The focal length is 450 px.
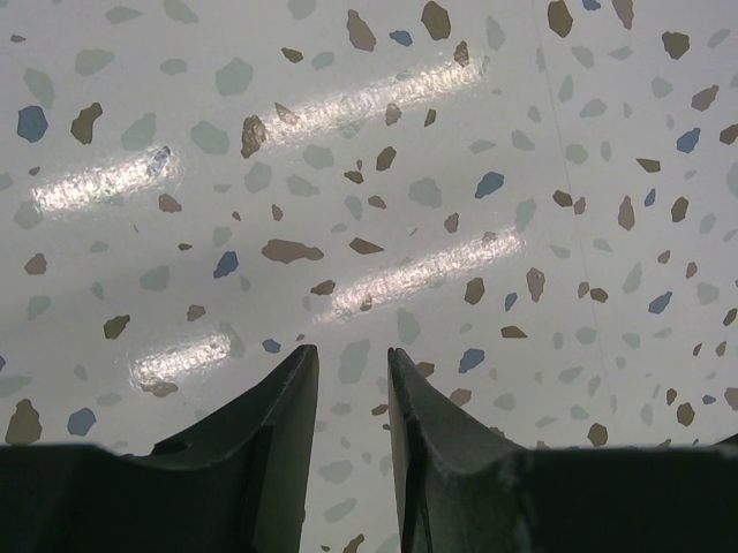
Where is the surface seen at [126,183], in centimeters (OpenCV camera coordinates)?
(-11.8, -4.6, 21.1)

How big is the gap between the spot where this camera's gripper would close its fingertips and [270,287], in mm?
101

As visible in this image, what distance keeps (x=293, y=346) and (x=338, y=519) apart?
113mm

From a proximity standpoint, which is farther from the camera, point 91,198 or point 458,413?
point 91,198

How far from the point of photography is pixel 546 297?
0.892ft

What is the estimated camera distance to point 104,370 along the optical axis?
224mm

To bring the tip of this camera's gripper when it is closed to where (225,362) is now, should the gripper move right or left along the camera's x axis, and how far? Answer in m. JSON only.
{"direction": "left", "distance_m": 0.071}

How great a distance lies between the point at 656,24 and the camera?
0.836 ft

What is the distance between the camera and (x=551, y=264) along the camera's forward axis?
0.269 m

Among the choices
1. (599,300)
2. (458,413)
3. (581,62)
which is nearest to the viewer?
(458,413)

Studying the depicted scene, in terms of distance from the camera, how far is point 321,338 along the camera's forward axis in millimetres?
246

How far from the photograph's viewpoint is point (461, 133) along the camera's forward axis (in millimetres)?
242

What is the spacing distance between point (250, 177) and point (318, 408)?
130mm

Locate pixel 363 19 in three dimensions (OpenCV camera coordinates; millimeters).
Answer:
(-6, -129, 220)

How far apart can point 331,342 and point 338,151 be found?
0.102 metres

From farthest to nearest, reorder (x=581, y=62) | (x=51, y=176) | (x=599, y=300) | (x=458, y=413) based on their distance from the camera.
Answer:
(x=599, y=300), (x=581, y=62), (x=51, y=176), (x=458, y=413)

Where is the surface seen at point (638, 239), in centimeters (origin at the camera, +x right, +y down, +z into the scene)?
(16.4, -2.6, 27.9)

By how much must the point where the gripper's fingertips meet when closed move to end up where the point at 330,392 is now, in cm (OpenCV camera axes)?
(-1.8, 3.9, 10.4)

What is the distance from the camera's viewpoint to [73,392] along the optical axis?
223 mm

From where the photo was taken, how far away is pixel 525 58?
0.794 ft

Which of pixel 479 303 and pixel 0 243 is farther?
pixel 479 303

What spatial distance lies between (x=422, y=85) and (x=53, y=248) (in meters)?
0.197

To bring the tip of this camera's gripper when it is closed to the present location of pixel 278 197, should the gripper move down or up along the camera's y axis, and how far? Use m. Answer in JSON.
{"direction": "up", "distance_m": 0.066}

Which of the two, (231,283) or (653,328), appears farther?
(653,328)

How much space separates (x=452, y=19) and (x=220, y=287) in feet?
0.598

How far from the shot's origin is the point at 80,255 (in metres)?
0.212
